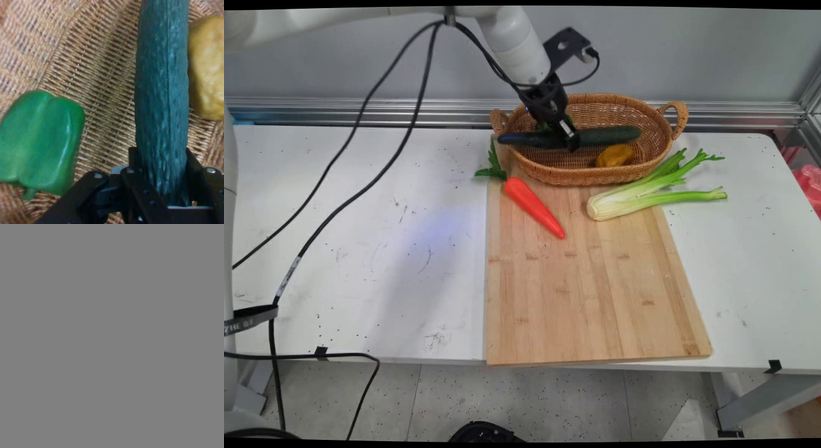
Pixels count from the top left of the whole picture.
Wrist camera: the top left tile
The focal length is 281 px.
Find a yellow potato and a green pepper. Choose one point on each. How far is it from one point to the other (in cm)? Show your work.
Yellow potato: at (221, 68), depth ≈ 22.7 cm
Green pepper: at (37, 142), depth ≈ 20.4 cm
Gap in the image plane ≈ 15.2 cm
Depth gap = 22.7 - 20.4 = 2.3 cm
Total distance = sqrt(gap in the image plane^2 + depth gap^2) = sqrt(15.2^2 + 2.3^2) = 15.4 cm
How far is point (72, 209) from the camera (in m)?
0.106
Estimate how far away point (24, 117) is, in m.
0.209
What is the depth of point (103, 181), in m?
0.129
